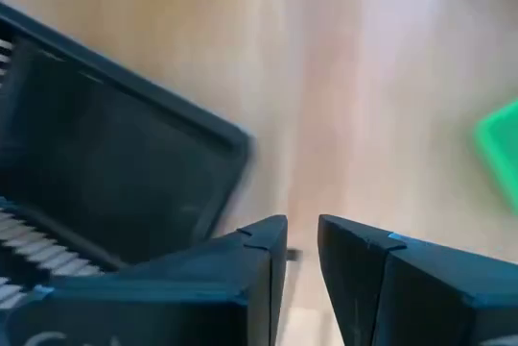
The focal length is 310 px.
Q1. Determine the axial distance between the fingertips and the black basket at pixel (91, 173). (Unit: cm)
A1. The approach depth from the fingertips to the black basket at pixel (91, 173) is about 20.9 centimetres.

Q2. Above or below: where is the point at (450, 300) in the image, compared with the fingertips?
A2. The point at (450, 300) appears below the fingertips in the image.

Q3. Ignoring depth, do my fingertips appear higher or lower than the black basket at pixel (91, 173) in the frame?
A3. The fingertips are lower in the frame.

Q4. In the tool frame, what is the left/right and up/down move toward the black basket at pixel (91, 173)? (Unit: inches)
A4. Aligning the claw with the black basket at pixel (91, 173) in gripper coordinates takes 8.0 inches to the left and 2.1 inches down.

